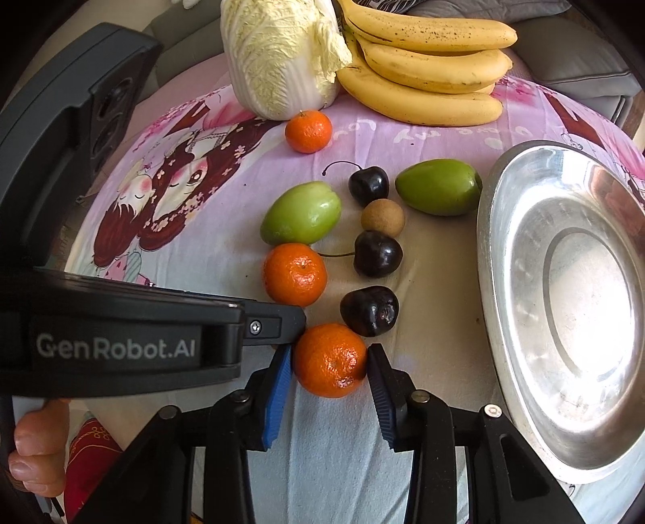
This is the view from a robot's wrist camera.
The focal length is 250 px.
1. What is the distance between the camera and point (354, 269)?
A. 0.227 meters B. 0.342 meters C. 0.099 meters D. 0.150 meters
D
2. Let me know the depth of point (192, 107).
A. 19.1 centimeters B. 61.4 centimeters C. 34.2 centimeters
C
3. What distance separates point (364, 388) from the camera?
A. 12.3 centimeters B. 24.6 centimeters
A
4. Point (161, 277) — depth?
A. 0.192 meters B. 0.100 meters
A
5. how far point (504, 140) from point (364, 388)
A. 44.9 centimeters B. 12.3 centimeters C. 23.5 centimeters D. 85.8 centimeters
C
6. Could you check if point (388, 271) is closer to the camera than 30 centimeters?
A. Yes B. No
A
